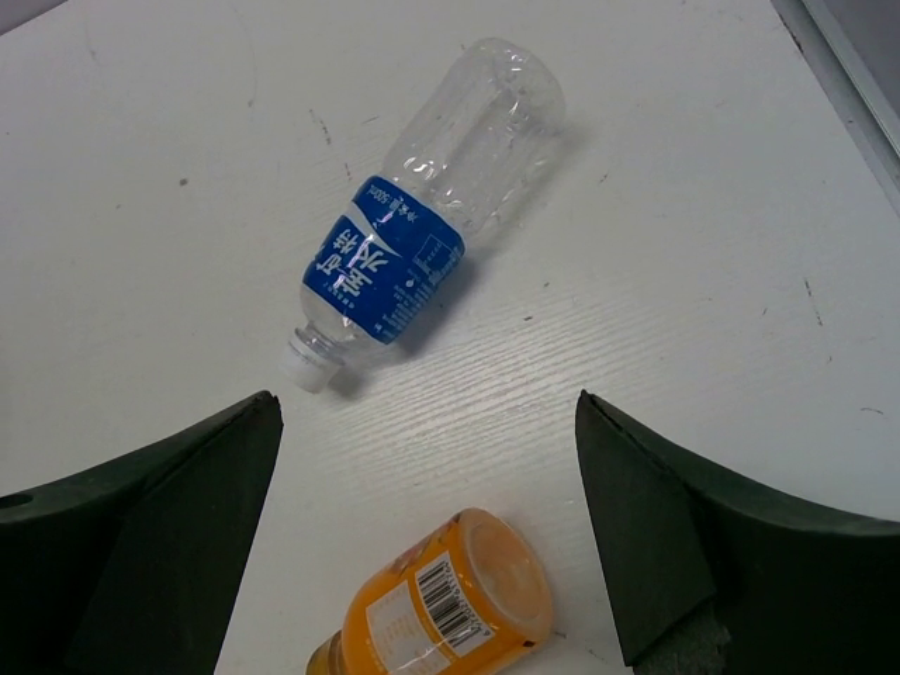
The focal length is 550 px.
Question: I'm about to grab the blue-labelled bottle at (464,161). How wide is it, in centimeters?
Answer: It measures about 6.2 centimeters.

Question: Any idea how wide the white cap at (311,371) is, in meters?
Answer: That'd be about 0.019 meters.

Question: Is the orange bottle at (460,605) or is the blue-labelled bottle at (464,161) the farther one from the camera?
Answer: The blue-labelled bottle is deeper.

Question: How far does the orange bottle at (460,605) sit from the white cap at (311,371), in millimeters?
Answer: They're about 138 millimeters apart.

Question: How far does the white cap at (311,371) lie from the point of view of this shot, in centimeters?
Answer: Estimated at 28.8 centimeters.

